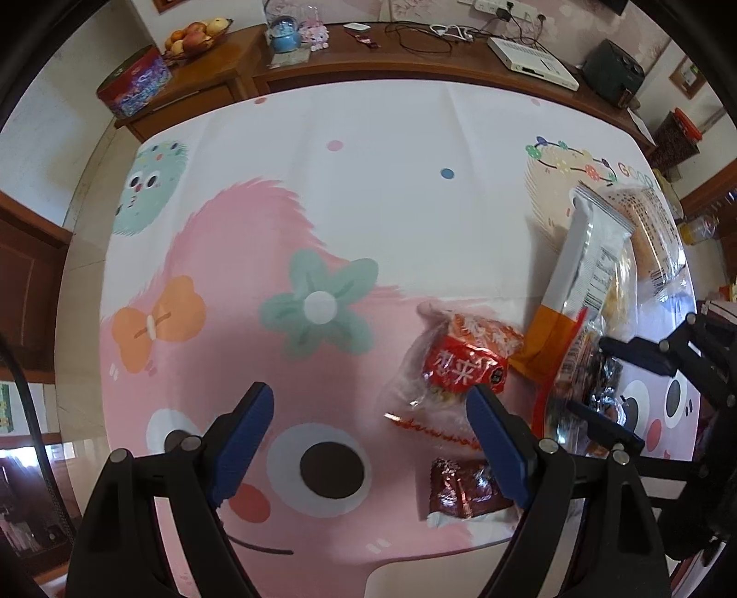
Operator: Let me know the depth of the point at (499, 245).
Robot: 0.177 m
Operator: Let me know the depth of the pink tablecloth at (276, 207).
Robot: 0.185 m
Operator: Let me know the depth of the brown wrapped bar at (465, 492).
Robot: 0.132 m
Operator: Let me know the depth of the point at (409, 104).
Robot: 0.202 m
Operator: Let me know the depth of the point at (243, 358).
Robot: 0.168 m
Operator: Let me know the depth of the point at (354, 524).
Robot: 0.148 m
